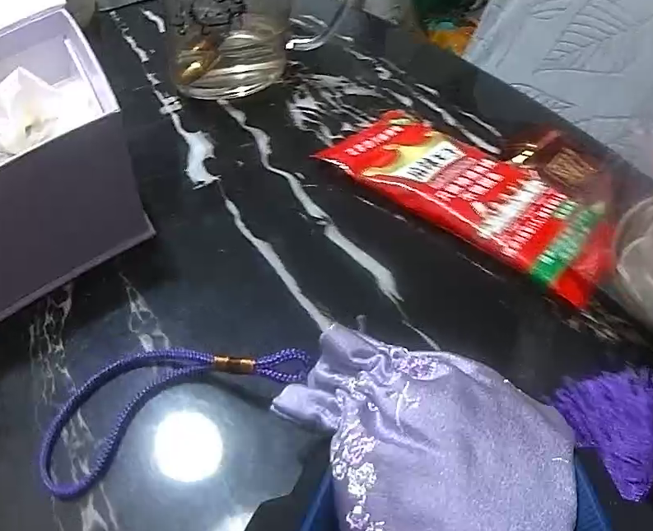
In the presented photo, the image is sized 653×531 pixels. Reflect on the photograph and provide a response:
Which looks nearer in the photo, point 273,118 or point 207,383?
point 207,383

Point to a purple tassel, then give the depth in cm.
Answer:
(618, 426), 13.0 cm

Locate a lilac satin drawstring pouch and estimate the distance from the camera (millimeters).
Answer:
(445, 492), 90 millimeters

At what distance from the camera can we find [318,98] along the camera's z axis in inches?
11.14

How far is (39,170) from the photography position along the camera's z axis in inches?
6.06

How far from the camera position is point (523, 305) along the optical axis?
172 mm

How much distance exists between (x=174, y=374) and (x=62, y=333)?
5.2 centimetres

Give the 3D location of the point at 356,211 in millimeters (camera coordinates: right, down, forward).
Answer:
(12, -22, 210)

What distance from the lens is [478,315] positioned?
0.555 feet

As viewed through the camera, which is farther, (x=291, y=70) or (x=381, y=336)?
(x=291, y=70)

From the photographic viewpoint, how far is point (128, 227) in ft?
0.632

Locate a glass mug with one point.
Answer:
[231,6]

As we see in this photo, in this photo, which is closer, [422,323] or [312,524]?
[312,524]

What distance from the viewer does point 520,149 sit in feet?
0.735

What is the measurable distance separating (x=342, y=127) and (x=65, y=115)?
17.3cm

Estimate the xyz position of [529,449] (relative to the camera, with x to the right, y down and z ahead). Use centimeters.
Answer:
(4.2, 3.9, 9.6)

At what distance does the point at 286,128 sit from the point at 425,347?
15.0cm

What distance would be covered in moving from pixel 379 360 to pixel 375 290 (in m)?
0.065

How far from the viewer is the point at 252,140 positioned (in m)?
0.250

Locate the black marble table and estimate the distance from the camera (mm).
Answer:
[207, 278], 184 mm

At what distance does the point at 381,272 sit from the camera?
18.4 centimetres
